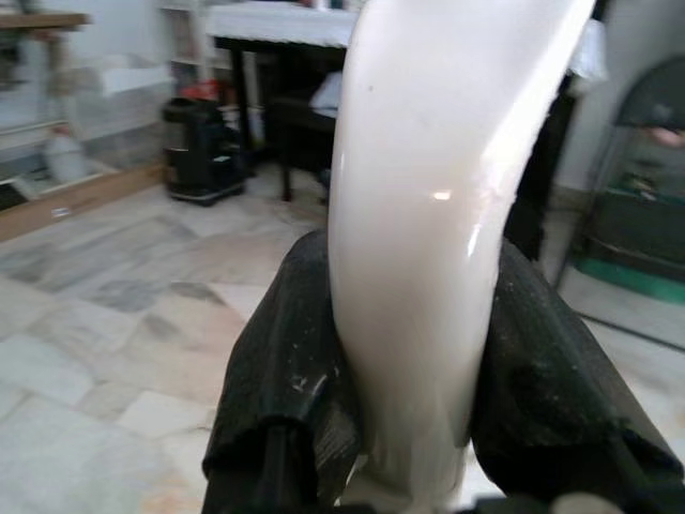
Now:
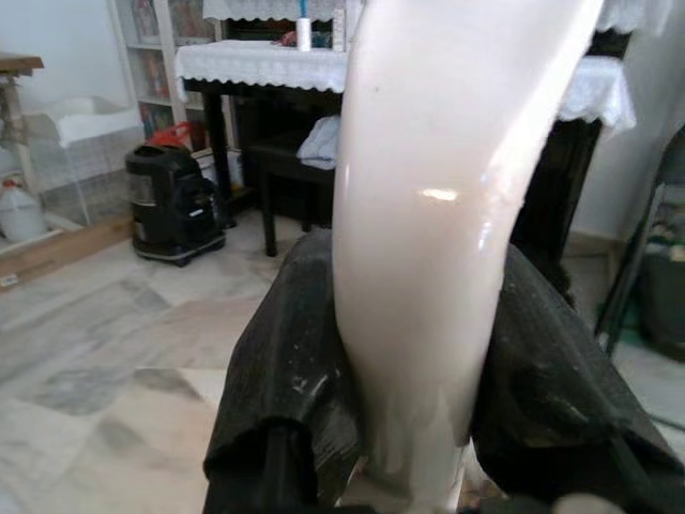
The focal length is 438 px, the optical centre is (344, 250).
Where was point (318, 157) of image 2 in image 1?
[332, 107]
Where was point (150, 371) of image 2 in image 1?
[184, 283]
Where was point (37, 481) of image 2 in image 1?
[100, 353]
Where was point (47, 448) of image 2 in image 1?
[105, 332]
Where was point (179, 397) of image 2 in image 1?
[208, 303]
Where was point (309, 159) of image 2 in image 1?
[324, 108]
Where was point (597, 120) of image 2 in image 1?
[574, 75]
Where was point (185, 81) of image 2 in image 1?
[215, 39]
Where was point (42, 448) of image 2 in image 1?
[101, 332]
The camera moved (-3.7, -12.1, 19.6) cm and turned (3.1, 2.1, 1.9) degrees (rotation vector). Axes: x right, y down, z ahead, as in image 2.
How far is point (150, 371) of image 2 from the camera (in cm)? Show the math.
In image 1: (184, 283)
Lens distortion: small
With the camera's turn undone = (184, 283) rotated by (-3.1, -2.1, -1.9) degrees = (166, 313)
Parallax in y = 313 - 371 = -58 px
Pixels from centre = 313 - 250 = 63 px
Depth = (focal length * move down - pixels from centre * move ahead) / parallax = (438 * (-12.1) - 63 * 19.6) / (-58) = (-5299.8 - 1234.8) / (-58) = -6534.6 / (-58) = 112.7 cm
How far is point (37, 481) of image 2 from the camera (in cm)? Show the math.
In image 1: (100, 353)
Lens distortion: small
With the camera's turn undone = (100, 353) rotated by (-3.1, -2.1, -1.9) degrees = (79, 390)
Parallax in y = 390 - 481 = -91 px
Pixels from centre = 390 - 250 = 140 px
Depth = (focal length * move down - pixels from centre * move ahead) / parallax = (438 * (-12.1) - 140 * 19.6) / (-91) = (-5299.8 - 2744) / (-91) = -8043.8 / (-91) = 88.4 cm
